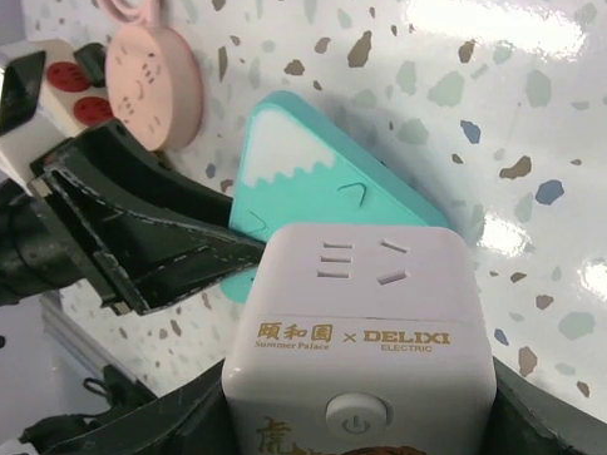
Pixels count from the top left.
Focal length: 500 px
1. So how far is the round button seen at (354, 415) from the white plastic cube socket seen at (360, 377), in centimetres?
0.9 cm
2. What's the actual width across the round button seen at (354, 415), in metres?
0.012 m
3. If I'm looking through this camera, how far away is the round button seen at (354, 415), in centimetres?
9.8 cm
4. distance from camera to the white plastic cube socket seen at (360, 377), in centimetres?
9.5 cm
